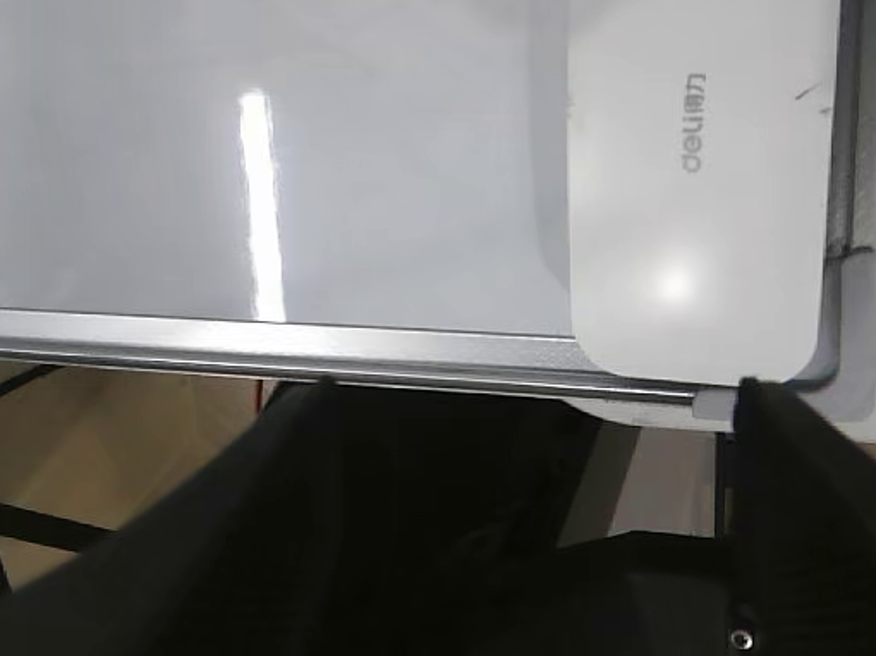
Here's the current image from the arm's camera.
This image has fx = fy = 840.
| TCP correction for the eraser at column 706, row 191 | Right by 43 mm, up by 6 mm |
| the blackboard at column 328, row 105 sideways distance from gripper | Left by 57 mm |
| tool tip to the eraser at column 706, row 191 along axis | 86 mm |
